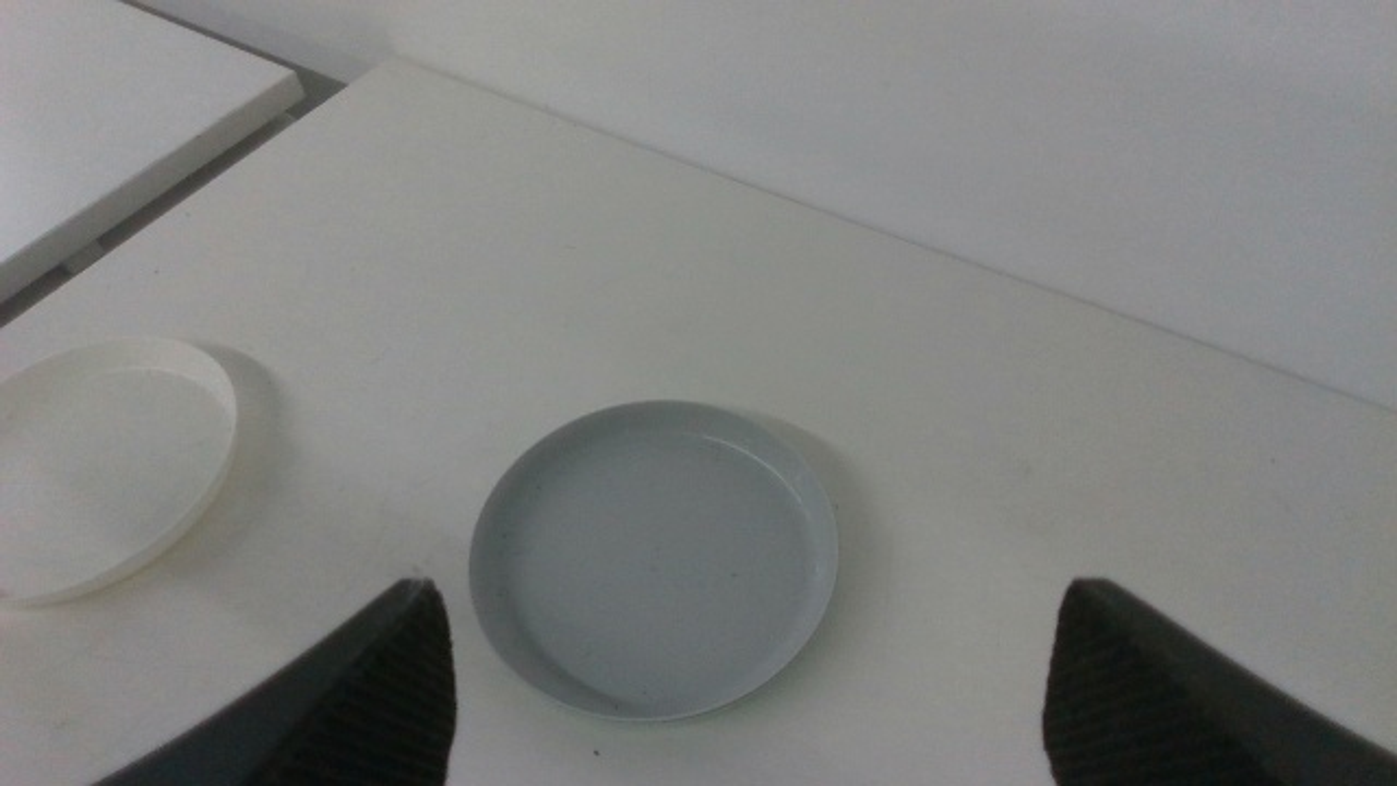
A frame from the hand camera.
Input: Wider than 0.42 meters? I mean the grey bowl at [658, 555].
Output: no
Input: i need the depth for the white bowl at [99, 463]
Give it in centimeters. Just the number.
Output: 58.1
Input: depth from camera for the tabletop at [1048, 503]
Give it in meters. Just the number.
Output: 0.531
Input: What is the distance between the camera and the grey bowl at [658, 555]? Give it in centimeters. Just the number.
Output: 51.5
